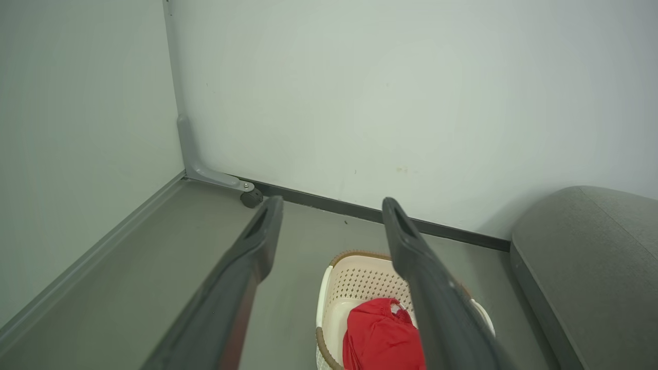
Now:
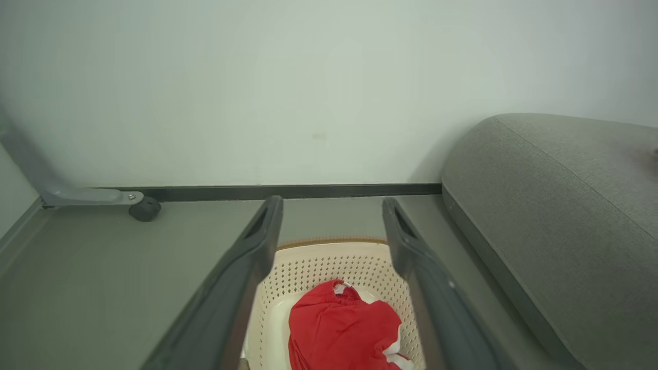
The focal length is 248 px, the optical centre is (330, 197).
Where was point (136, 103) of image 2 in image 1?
[272, 118]
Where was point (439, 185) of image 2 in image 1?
[508, 242]
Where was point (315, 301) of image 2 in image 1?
[372, 311]
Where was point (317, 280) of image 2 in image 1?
[377, 294]
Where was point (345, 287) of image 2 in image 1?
[400, 308]
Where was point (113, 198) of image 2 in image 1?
[233, 183]
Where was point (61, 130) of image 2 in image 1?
[213, 126]
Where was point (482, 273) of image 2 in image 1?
[539, 339]
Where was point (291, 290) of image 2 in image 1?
[352, 295]
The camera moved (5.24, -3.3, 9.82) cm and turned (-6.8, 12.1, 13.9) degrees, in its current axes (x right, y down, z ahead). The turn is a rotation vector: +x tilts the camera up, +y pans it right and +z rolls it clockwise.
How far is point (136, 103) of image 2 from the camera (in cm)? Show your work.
In image 1: (272, 118)
Lens distortion: too large to triangulate
Depth ≈ 48.6 cm
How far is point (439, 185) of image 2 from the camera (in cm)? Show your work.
In image 1: (508, 242)
Lens distortion: small
Without the rotation = (508, 242) rotated by (6.8, -12.1, -13.9) degrees = (439, 176)
Parallax in y = 176 - 185 = -9 px, too small to triangulate
Depth ≈ 80.4 cm
